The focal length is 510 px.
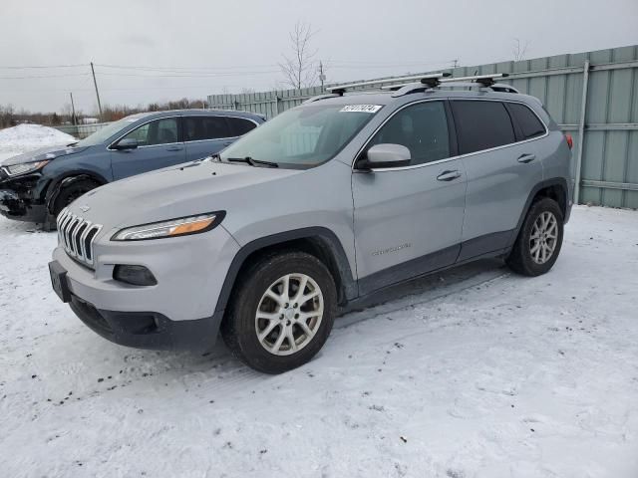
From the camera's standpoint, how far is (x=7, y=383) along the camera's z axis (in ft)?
10.8

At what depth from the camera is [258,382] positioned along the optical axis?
318cm

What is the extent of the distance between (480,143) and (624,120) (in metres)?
5.03

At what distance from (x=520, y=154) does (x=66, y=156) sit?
6328 mm

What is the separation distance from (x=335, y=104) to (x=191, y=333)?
2.24 metres

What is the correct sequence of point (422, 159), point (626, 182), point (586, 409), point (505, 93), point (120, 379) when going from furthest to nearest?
point (626, 182)
point (505, 93)
point (422, 159)
point (120, 379)
point (586, 409)

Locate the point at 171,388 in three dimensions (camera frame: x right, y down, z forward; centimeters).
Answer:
(-92, 94, 317)

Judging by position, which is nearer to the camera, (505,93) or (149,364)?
(149,364)

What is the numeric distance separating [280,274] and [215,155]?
169 cm

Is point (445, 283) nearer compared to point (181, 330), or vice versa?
point (181, 330)

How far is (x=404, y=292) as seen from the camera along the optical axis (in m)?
4.70

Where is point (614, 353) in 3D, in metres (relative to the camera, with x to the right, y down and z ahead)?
(2.00, 0.77, 3.42)

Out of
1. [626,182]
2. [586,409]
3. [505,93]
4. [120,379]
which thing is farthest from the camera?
[626,182]

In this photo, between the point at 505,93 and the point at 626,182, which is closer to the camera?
the point at 505,93

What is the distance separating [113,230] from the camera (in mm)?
2896

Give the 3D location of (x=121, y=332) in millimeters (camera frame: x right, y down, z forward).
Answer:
(-1130, 532, 2887)

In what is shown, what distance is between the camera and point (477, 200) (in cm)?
421

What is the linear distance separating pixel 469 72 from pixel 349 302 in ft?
24.5

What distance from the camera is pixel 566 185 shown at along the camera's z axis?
5133 mm

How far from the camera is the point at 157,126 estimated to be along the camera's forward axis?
26.8 ft

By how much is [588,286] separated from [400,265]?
216 cm

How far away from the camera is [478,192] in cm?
421

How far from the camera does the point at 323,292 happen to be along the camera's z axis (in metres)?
3.31
